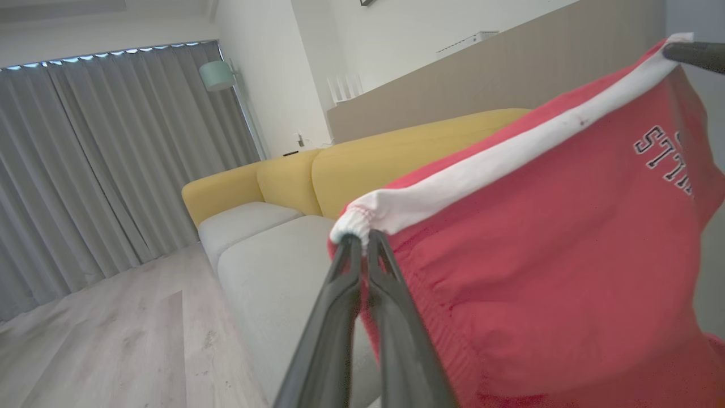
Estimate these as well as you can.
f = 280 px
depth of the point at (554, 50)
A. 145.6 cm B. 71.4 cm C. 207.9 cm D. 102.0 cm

B. 71.4 cm

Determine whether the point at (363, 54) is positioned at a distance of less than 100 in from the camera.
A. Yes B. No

A. Yes

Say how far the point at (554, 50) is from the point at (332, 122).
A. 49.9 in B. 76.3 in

A. 49.9 in

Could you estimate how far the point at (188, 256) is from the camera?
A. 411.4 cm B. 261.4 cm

B. 261.4 cm

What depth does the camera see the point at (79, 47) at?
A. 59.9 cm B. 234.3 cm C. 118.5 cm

B. 234.3 cm

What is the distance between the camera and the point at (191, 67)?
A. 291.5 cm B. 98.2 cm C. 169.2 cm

A. 291.5 cm

